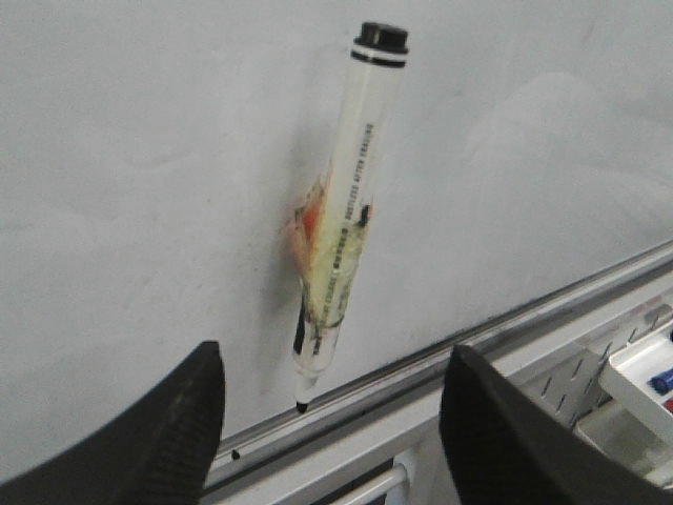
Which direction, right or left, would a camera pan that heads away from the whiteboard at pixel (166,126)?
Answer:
right
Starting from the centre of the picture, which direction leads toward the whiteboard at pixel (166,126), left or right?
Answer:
left
